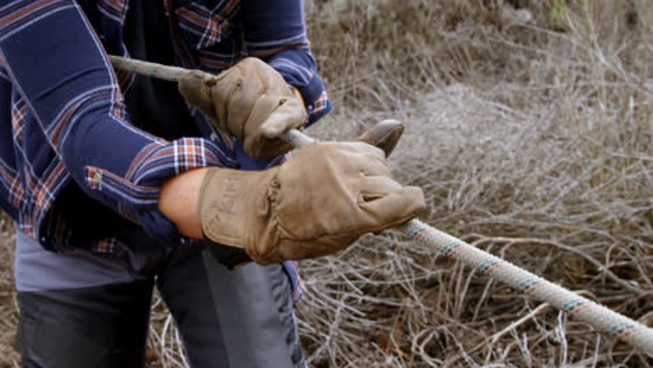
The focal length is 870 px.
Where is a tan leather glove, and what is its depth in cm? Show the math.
Position in the image: (307, 204)
Edges: (201, 218), (419, 190)
Size in the image = √((419 − 201)² + (218 − 190)²) = 220 px
Physical size ≈ 19.5 cm
Distance from the camera = focal length × physical size ÷ size in the image = 870 × 19.5 ÷ 220 = 77.1 cm
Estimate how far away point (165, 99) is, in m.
1.048
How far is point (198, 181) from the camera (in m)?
0.850
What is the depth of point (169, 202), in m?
0.853
